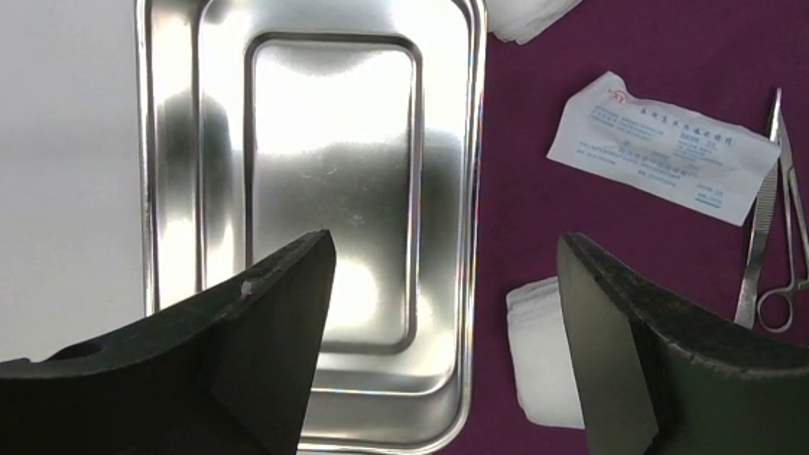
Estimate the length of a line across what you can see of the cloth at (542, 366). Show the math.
Real span ≈ 8.0 cm
Opposite edges: (527, 285), (553, 425)
Apparent span = sqrt((553 - 527)^2 + (425 - 285)^2) = 142 px
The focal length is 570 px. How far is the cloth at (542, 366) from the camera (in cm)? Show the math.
Depth = focal length * real span / apparent span = 570 * 8.0 / 142 = 32.1 cm
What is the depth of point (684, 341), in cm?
7.6
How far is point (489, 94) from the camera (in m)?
0.298
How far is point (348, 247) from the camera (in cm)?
30.8
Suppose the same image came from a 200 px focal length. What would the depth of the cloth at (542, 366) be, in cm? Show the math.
Depth = focal length * real span / apparent span = 200 * 8.0 / 142 = 11.3 cm
